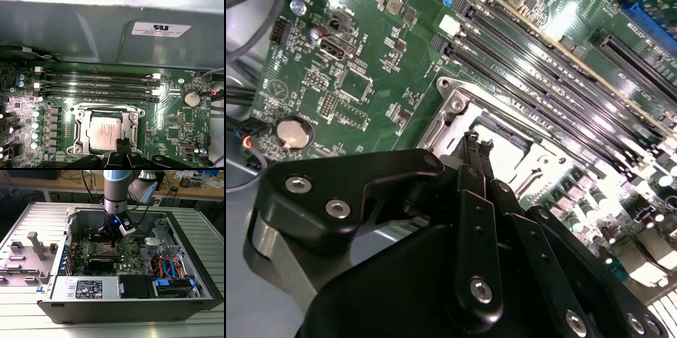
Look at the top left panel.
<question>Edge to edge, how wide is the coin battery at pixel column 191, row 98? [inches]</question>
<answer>0.9 in</answer>
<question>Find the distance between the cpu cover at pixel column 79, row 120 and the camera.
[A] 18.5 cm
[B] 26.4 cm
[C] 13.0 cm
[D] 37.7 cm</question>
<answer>[A]</answer>
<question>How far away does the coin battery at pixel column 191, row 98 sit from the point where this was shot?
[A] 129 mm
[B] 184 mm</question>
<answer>[B]</answer>
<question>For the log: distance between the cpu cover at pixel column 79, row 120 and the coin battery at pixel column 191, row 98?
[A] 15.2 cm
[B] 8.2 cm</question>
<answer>[A]</answer>
